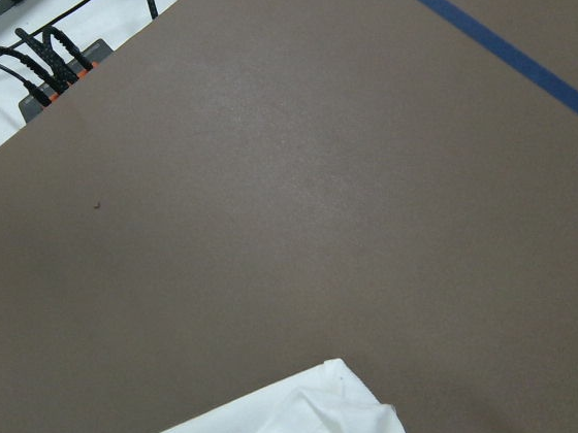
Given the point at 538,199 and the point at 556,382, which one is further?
the point at 538,199

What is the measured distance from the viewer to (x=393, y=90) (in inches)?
10.17

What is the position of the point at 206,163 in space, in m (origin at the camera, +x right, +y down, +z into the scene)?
(-0.045, -0.029, 0.263)

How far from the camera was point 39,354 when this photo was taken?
24.1 cm

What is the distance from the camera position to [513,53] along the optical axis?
0.254m

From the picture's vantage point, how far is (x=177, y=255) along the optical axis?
247mm

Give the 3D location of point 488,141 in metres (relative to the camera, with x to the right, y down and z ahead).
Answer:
(0.099, -0.037, 0.240)

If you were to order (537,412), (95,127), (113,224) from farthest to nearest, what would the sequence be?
(95,127) > (113,224) > (537,412)

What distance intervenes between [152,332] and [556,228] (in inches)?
7.78

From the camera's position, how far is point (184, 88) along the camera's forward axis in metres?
0.282

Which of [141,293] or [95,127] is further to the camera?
[95,127]

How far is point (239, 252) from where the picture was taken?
24.2 centimetres

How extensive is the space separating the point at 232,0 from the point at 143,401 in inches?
9.37

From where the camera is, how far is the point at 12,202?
0.903 ft

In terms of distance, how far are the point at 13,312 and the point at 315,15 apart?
0.781 ft

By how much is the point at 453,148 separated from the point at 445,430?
0.131 m

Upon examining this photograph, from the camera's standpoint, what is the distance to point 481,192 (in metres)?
0.232

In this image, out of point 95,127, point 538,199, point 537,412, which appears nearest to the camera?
point 537,412

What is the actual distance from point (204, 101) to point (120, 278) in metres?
0.111

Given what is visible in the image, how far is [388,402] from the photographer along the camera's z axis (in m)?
0.207

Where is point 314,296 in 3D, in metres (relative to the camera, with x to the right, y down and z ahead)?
(0.012, 0.038, 0.228)

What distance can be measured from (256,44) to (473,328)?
19.5 cm
